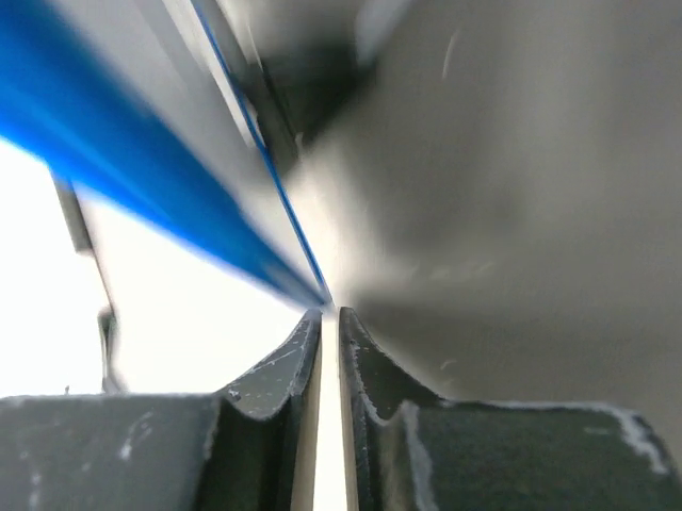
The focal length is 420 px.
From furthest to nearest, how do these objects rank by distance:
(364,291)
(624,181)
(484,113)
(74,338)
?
1. (74,338)
2. (364,291)
3. (484,113)
4. (624,181)

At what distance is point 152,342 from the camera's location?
39.2 centimetres

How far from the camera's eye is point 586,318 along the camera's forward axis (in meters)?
0.092

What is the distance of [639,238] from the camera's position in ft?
0.268

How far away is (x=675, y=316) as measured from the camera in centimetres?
7.9

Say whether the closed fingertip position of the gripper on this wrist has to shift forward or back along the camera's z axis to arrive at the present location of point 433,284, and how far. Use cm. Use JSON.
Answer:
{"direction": "back", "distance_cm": 2.5}

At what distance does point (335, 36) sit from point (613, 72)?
0.285 feet

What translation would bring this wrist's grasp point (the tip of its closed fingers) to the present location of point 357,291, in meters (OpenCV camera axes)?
(0.010, -0.009, 0.002)

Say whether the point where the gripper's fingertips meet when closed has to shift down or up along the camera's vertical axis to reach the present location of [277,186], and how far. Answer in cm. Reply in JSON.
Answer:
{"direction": "up", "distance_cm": 5.1}

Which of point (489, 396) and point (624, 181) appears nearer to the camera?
point (624, 181)

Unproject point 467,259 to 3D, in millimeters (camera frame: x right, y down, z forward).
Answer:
(34, 0, 113)

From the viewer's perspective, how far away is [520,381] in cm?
10.7

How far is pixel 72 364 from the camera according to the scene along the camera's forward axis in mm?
764

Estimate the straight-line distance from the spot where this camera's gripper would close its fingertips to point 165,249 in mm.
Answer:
210

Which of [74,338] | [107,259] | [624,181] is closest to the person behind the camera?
[624,181]

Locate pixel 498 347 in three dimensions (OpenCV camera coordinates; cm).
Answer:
(4.2, 2.3, 11.0)

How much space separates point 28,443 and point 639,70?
0.342ft

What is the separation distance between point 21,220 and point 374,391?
0.839 meters

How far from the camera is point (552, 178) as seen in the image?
0.092 m

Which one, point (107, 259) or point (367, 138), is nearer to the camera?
point (367, 138)

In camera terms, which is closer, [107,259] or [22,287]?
[107,259]

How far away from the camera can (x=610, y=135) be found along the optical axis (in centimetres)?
8.2

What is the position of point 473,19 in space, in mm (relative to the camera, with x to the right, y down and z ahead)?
(32, -58, 100)

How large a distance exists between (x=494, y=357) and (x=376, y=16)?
10.3cm

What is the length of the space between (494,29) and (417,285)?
0.071 metres

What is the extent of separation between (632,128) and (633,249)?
0.024m

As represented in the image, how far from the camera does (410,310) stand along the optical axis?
132 millimetres
